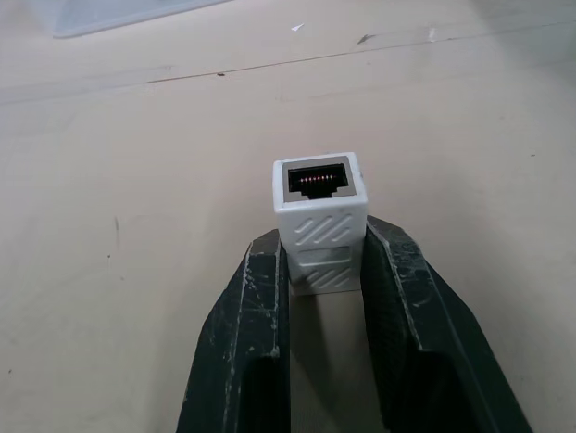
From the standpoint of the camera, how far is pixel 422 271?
2.68 inches

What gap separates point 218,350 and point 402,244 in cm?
4.2

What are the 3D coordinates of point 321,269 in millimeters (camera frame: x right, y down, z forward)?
(8, 13, 91)

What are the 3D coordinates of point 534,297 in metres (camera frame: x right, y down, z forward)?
(0.063, 0.021, 0.092)

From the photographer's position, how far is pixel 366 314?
8.8 cm

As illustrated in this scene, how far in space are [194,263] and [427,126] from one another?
0.100m

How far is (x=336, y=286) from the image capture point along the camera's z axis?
0.096 m

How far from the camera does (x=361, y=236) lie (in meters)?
0.085

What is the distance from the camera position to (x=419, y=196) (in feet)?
0.385

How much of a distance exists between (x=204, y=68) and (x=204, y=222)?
113 mm

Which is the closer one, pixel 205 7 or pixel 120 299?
pixel 120 299

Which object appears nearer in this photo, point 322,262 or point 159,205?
point 322,262

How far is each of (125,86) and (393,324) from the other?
0.192 metres

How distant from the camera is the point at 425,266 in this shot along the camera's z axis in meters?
0.069

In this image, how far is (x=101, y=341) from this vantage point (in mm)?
97

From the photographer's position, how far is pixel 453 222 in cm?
11.0

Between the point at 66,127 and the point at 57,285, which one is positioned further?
the point at 66,127

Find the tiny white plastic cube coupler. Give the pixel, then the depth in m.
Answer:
(320, 222), 0.082 m
